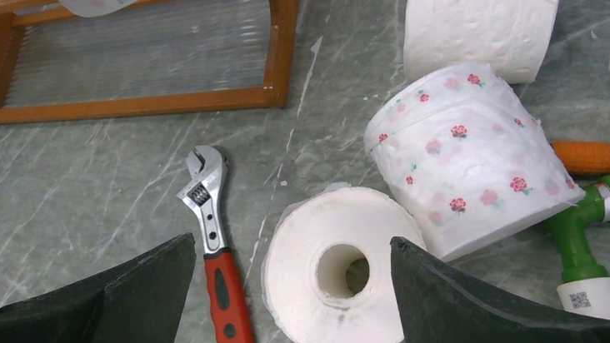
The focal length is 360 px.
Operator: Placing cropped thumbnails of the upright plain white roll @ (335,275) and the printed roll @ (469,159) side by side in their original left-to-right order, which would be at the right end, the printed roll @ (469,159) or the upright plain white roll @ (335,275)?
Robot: the printed roll
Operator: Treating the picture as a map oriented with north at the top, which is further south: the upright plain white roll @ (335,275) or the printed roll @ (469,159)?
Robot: the upright plain white roll
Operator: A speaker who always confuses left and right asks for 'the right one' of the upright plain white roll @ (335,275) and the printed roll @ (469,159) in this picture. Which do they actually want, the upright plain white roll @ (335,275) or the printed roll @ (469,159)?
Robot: the upright plain white roll
